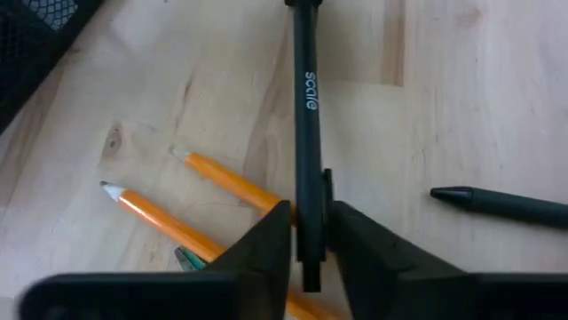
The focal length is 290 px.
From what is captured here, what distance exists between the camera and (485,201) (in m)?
0.112

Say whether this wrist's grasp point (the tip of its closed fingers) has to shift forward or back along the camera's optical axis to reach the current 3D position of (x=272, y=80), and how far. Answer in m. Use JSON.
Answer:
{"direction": "forward", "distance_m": 0.025}

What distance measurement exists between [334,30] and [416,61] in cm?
4.3

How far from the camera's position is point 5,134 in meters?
0.130

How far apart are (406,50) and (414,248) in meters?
0.106

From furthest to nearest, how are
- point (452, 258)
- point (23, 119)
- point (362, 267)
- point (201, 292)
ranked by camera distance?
point (23, 119), point (452, 258), point (362, 267), point (201, 292)

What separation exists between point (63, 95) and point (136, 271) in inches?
3.60

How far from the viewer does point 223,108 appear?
132mm

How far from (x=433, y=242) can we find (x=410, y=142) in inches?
1.66

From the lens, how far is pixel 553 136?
0.408 ft

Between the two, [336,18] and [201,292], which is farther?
[336,18]

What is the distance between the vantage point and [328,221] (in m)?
0.103

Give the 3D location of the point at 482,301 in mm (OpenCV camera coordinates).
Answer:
(24, 17, 35)

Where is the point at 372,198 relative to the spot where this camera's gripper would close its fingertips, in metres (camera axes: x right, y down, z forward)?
(0.025, -0.004, 0.009)

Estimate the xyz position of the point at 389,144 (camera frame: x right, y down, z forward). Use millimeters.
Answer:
(45, -8, 125)

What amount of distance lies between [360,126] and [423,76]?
40 millimetres

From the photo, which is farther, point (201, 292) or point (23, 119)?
point (23, 119)

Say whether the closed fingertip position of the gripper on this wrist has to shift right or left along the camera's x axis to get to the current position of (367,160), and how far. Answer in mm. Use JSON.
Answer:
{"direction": "right", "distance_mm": 25}

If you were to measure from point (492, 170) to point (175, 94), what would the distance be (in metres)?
0.144

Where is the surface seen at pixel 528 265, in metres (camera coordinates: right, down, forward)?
(0.094, 0.040, 0.110)

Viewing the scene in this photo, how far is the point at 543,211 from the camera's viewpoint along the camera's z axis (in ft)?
0.361

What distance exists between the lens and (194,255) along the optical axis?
112mm

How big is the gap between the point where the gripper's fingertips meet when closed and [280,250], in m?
0.043

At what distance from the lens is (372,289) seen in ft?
0.220

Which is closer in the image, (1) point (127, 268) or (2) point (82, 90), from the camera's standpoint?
(1) point (127, 268)

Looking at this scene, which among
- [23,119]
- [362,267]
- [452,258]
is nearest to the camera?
[362,267]

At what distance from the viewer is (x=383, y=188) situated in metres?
0.120
